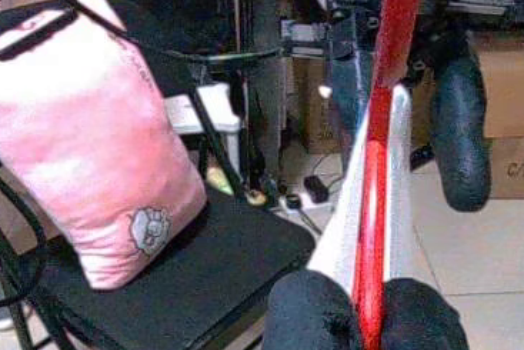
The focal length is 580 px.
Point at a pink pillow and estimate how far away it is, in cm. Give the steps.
Pixel: (70, 113)
Opposite edges: (27, 50), (169, 241)
Span in pixels = sqrt((169 - 27)^2 + (241 - 50)^2) = 238 px
Physical span ≈ 31.4 cm
Depth = focal length * physical span / span in pixels = 580 * 31.4 / 238 = 76.5 cm
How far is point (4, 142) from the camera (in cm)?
72.8
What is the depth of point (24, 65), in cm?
73.7
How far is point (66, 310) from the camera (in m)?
0.83
